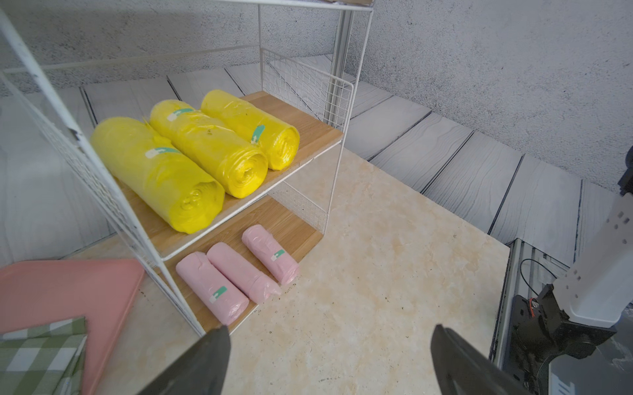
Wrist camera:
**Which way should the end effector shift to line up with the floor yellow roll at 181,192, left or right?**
Left.

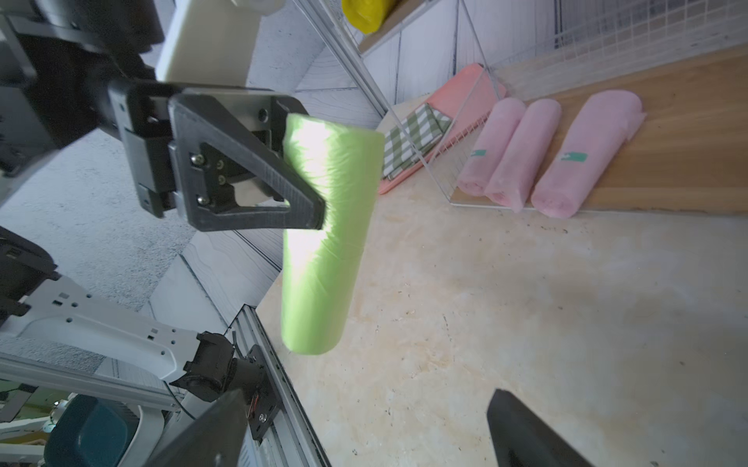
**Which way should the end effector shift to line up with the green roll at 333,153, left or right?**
Left.

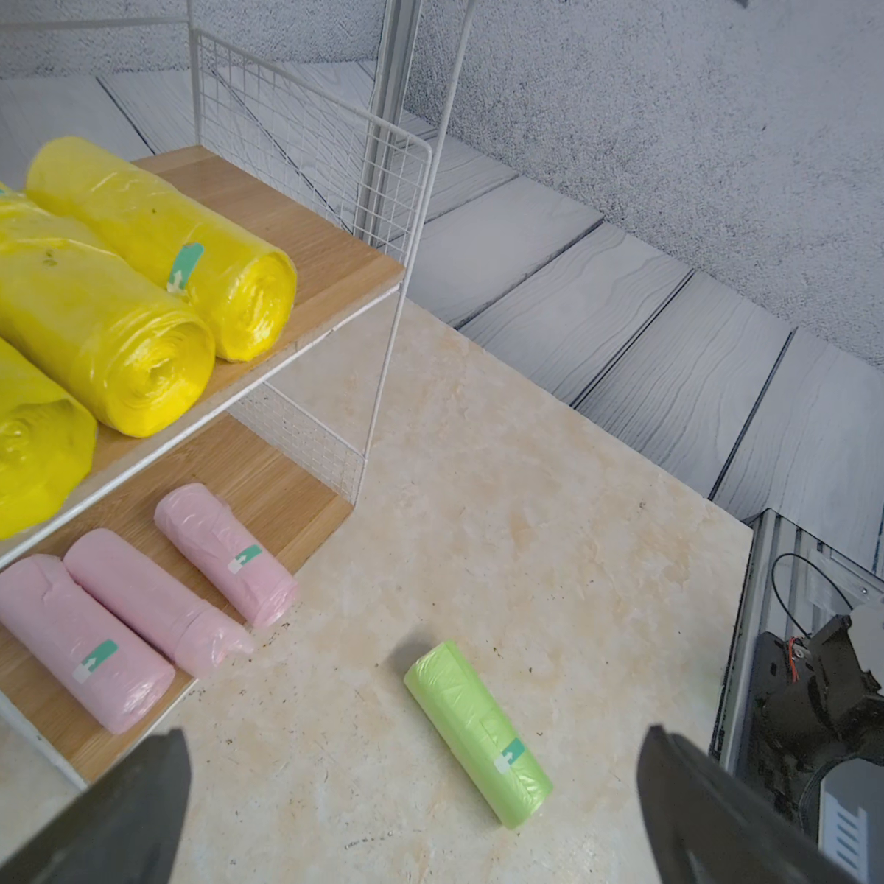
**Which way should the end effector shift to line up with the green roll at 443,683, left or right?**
Right.

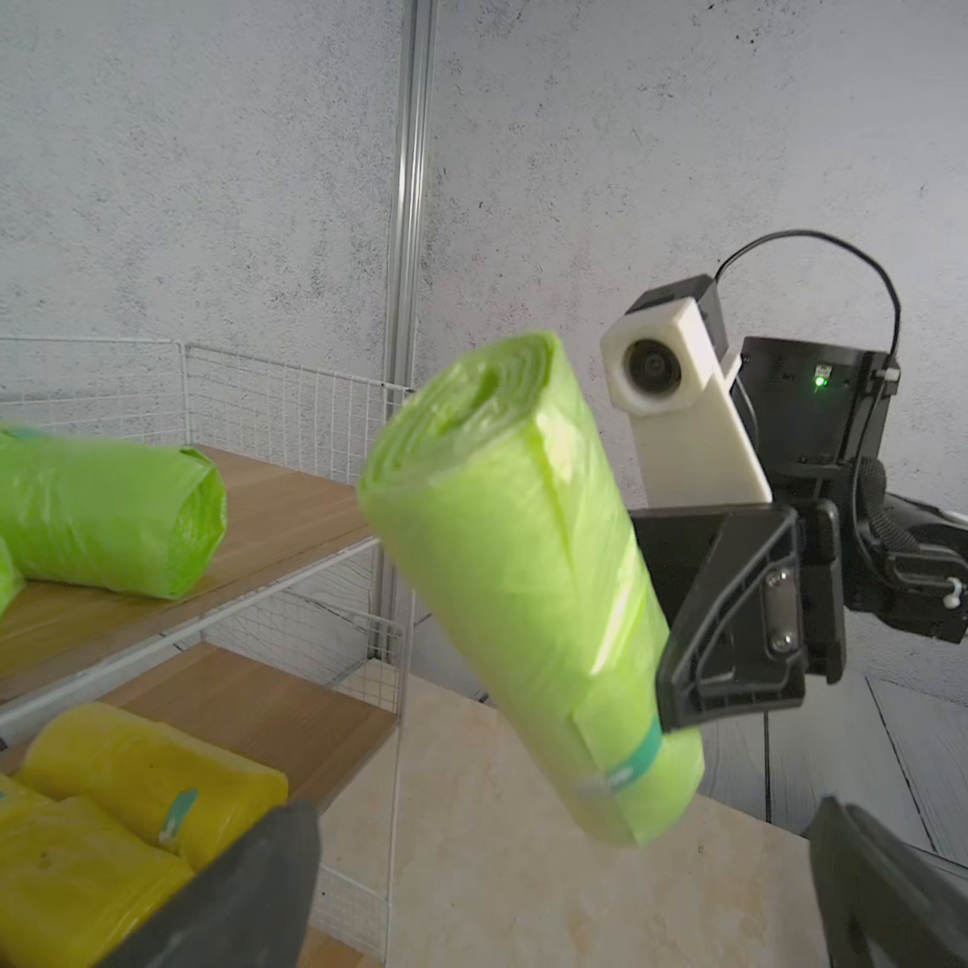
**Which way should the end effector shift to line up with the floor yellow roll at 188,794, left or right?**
Left.

